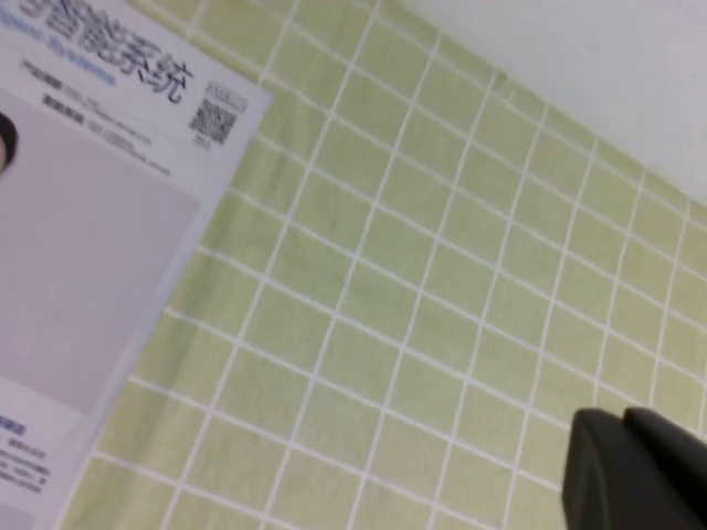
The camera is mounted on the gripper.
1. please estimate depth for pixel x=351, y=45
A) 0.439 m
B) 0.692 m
A
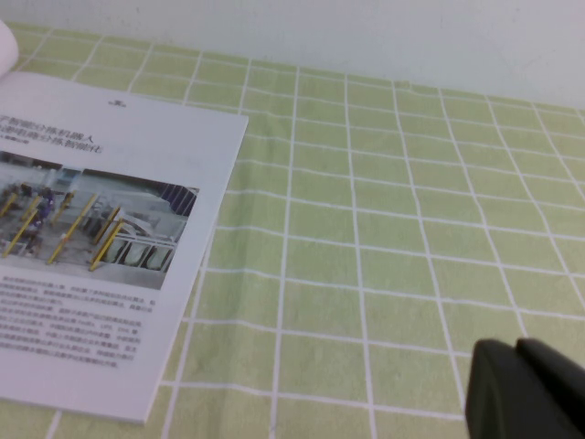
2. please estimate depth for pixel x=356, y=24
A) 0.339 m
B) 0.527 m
B
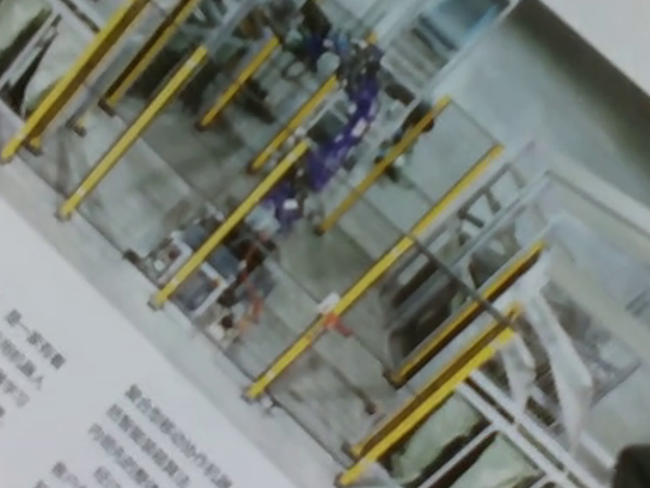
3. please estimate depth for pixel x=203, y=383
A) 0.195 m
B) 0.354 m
A
